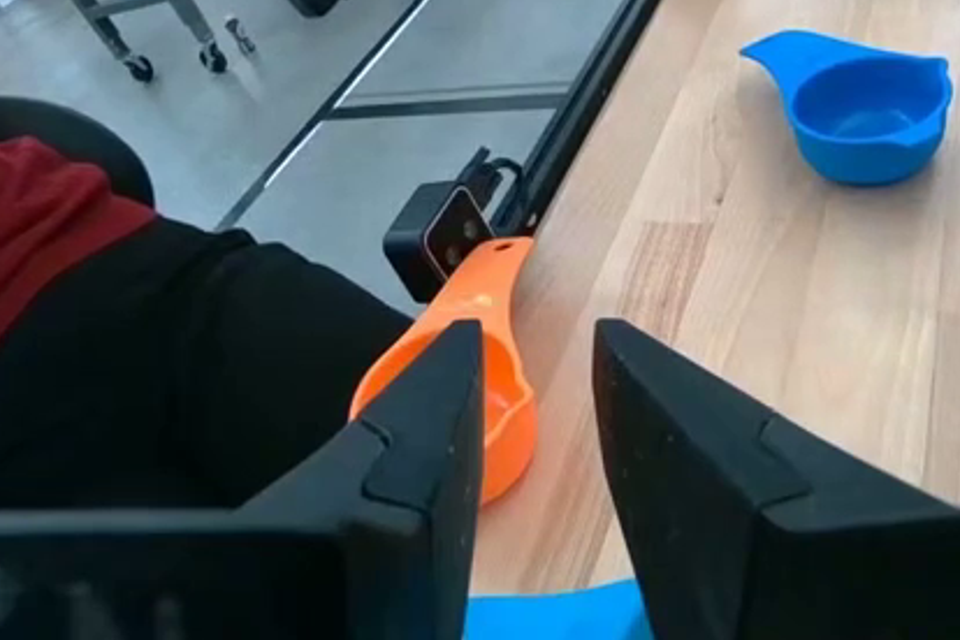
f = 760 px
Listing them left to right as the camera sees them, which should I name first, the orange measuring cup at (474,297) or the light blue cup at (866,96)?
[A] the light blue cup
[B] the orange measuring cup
B
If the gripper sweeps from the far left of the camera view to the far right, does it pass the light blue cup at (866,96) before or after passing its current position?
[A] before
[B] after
B
